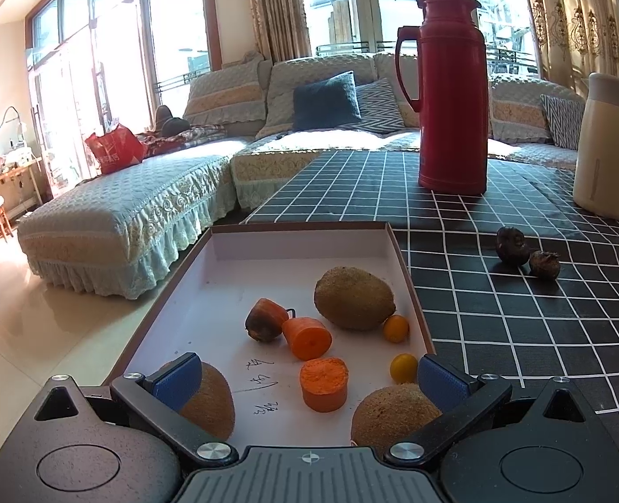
Question: what depth is point (264, 381) at
a. 0.12 metres b. 0.22 metres
Answer: b. 0.22 metres

Question: What's the camera's distance to the checked counter at (531, 325)?
a. 0.46 metres b. 0.25 metres c. 0.84 metres
Answer: b. 0.25 metres

Question: Report the depth value at the shallow white tray at (294, 248).
a. 0.80 metres b. 0.38 metres
Answer: b. 0.38 metres

Question: Compute the norm of the vector from the shallow white tray at (294, 248) to point (551, 125).
a. 3.65 metres b. 1.99 metres
Answer: b. 1.99 metres

Question: Which is closer to the camera if you compare point (402, 23) and point (125, 455)?
a. point (402, 23) b. point (125, 455)
Answer: b. point (125, 455)

